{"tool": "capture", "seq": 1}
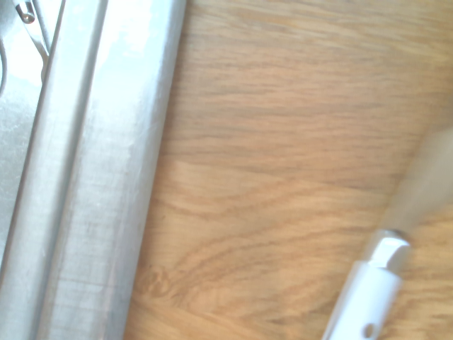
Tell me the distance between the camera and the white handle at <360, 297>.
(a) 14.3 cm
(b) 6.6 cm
a
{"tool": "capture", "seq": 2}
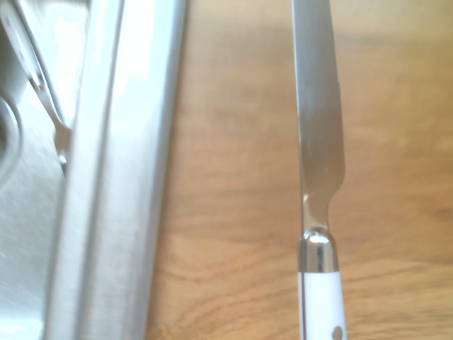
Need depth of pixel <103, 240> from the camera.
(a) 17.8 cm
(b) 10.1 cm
a
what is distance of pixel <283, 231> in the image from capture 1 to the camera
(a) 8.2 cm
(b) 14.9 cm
b
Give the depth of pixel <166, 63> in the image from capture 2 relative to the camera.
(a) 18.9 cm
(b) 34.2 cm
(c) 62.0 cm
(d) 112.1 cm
a
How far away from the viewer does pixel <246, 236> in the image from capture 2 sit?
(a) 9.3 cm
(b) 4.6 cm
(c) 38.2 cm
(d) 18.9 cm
d
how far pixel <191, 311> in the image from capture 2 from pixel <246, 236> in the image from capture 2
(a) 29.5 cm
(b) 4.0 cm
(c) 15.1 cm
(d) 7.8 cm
b
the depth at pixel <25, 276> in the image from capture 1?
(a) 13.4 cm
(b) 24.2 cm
a
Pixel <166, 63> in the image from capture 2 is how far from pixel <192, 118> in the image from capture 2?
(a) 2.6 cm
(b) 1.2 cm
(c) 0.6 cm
a
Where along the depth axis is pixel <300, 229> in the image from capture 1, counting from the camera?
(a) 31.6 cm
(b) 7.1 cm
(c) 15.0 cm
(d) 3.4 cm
c
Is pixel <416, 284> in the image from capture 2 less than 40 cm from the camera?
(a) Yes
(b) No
a
